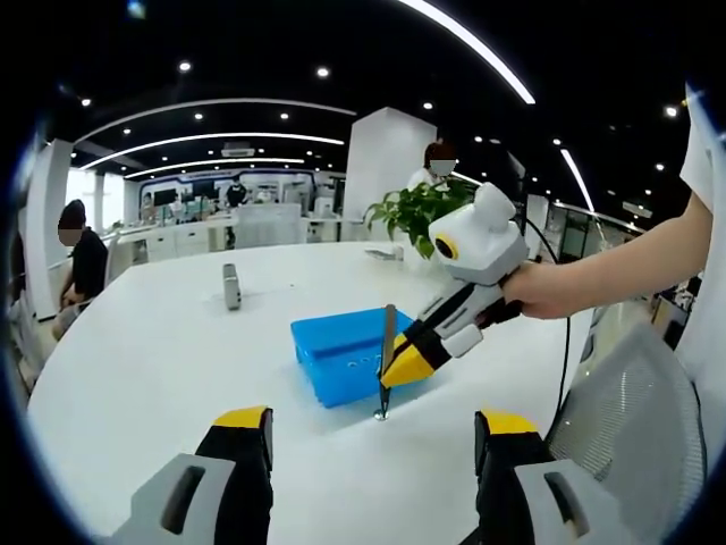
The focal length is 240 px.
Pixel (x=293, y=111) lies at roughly 288.6 cm from the camera.
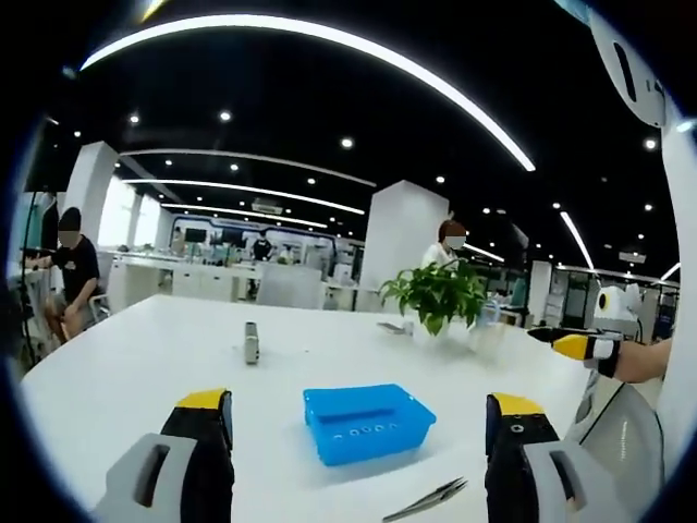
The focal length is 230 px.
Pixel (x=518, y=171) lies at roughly 225.3 cm from the camera.
